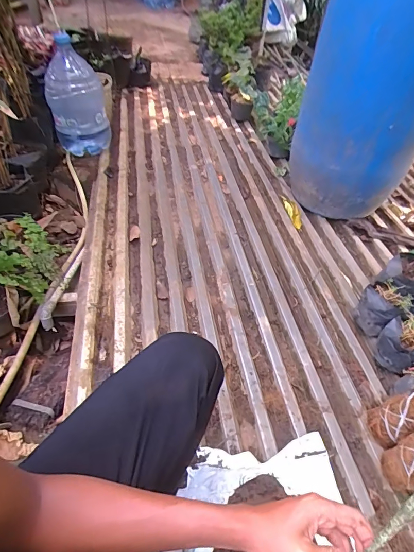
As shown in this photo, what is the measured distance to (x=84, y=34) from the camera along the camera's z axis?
201.9cm

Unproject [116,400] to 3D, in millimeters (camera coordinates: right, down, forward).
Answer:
(-125, 171, 491)

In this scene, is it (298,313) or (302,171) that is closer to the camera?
(298,313)

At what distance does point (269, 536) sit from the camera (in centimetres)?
37.3

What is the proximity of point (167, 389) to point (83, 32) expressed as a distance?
7.536 ft

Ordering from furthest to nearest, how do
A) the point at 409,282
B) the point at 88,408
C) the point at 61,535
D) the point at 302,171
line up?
the point at 302,171 > the point at 409,282 > the point at 88,408 > the point at 61,535

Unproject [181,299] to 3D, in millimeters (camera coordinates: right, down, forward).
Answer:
(-80, 73, 1115)

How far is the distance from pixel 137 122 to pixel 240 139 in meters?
0.550

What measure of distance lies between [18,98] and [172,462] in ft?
5.368

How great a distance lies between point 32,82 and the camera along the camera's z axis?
1.706 meters

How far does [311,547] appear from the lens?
1.215 feet

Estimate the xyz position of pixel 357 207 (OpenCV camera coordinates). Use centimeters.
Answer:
(59.4, -26.9, 140.6)

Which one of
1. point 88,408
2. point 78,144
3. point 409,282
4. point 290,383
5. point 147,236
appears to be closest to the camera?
point 88,408

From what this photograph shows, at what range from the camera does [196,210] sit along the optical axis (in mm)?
1458

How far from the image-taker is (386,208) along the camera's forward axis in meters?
1.544

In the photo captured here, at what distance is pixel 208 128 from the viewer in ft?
6.511

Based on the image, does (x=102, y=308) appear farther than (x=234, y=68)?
No

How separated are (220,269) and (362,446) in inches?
25.80

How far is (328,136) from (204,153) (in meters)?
0.740

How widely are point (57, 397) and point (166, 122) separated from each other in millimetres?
1598

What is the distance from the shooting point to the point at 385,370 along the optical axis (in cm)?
97.3

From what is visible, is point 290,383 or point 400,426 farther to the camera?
point 290,383

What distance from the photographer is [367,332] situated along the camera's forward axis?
3.453 ft
